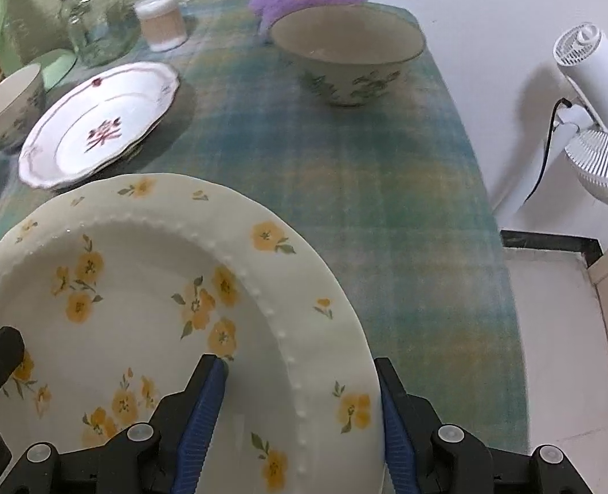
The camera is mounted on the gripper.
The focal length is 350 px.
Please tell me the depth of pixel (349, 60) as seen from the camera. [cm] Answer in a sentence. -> Pixel (349, 60) sits about 29.2 centimetres away.
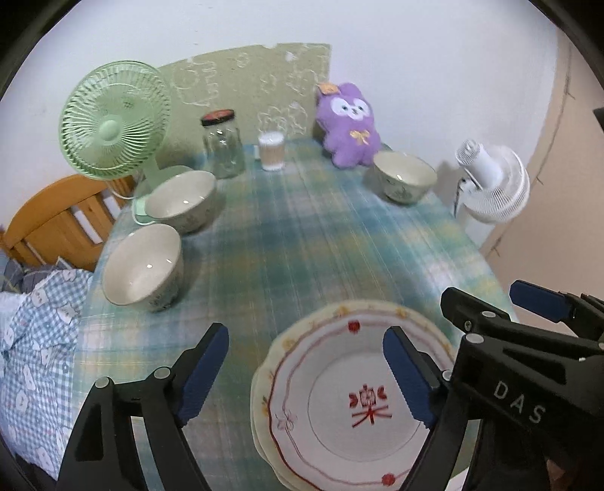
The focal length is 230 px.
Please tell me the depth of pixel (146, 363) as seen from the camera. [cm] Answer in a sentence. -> Pixel (146, 363) sits about 22.2 centimetres away.
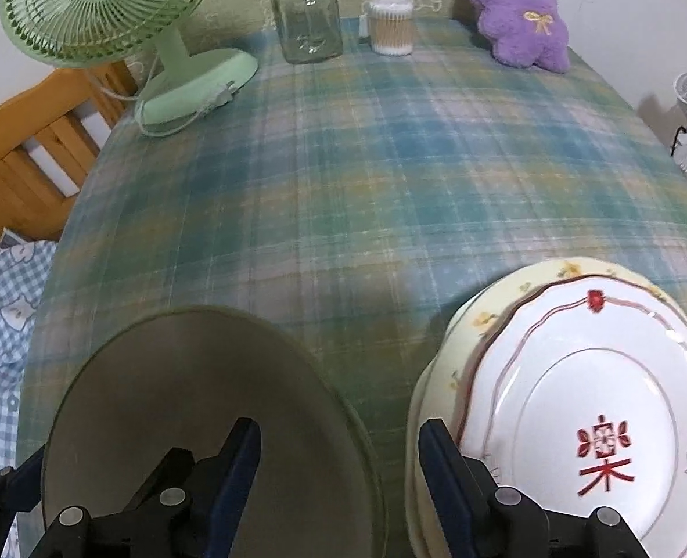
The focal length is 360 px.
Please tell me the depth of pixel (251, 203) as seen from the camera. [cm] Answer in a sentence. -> Pixel (251, 203) sits about 26.8 centimetres away.
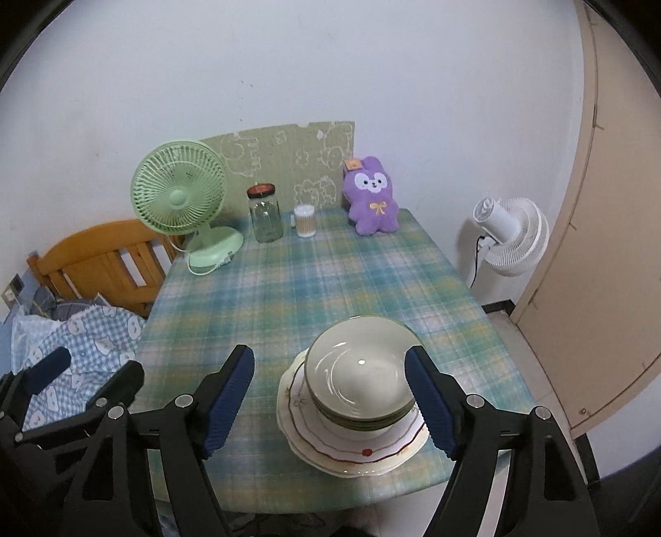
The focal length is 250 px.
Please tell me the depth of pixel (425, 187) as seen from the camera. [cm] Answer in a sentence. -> Pixel (425, 187) sits about 75.2 centimetres away.
